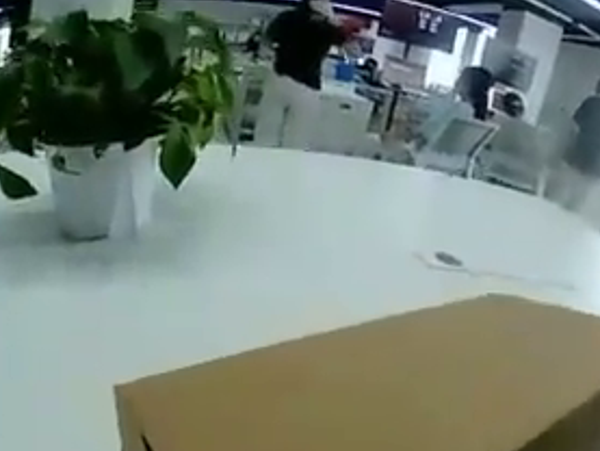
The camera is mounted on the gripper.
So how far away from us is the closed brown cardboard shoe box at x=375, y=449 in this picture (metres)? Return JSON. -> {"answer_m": 0.112}
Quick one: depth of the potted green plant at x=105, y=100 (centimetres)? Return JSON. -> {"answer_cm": 44.4}
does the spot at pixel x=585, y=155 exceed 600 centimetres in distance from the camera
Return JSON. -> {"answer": false}
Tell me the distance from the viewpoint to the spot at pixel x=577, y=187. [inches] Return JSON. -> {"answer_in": 119.3}
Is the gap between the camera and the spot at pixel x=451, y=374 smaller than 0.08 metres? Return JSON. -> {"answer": false}
